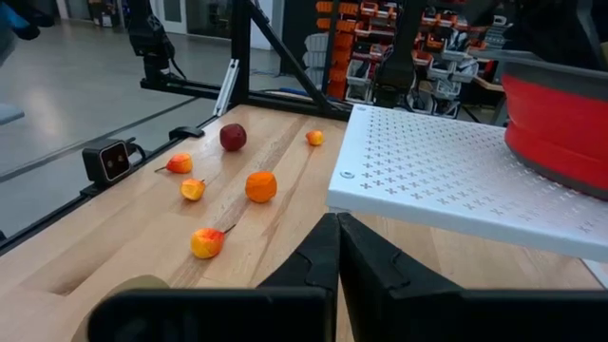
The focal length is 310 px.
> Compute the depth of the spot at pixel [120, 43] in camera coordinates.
216.9 inches
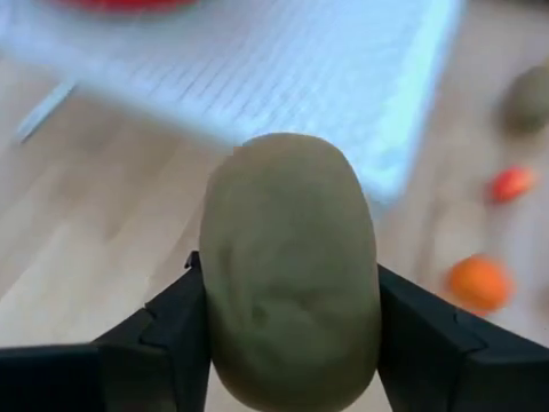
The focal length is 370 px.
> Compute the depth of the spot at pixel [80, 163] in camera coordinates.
12.8 inches
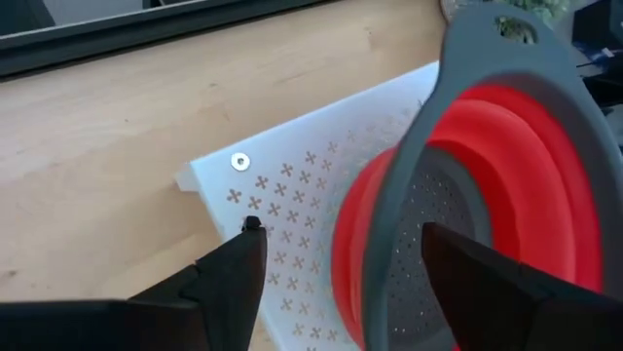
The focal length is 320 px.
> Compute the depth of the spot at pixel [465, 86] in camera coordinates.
4.6 inches
